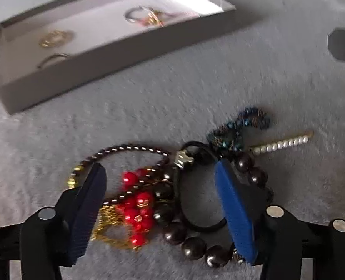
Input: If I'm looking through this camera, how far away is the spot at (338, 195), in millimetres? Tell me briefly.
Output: The distance between the lens and the spot at (338, 195) is 149 millimetres.
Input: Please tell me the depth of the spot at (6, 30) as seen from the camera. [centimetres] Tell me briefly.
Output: The camera is separated from the spot at (6, 30) by 26.3 centimetres.
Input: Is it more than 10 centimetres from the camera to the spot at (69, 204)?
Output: no
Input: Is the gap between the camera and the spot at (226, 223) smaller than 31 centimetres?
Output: yes
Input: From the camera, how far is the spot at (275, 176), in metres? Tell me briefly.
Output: The depth of the spot at (275, 176) is 0.162 metres.
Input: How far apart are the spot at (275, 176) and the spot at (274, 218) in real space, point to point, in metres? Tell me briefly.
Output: The distance of the spot at (275, 176) from the spot at (274, 218) is about 0.097 metres.
